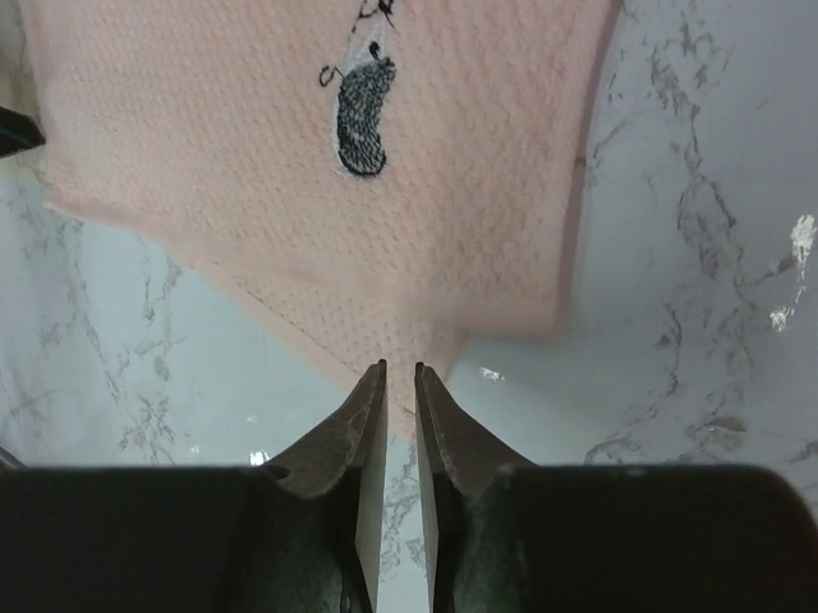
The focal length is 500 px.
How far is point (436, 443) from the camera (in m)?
0.089
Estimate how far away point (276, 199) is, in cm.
17.7
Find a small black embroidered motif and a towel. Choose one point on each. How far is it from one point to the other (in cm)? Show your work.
Small black embroidered motif: at (364, 88), depth ≈ 14.9 cm
Towel: at (355, 162), depth ≈ 15.6 cm
Gap in the image plane ≈ 2.0 cm
Depth gap = 15.6 - 14.9 = 0.7 cm
Distance = √(gap in the image plane² + depth gap²) = √(2.0² + 0.7²) = 2.1 cm
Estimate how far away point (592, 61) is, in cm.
11.7
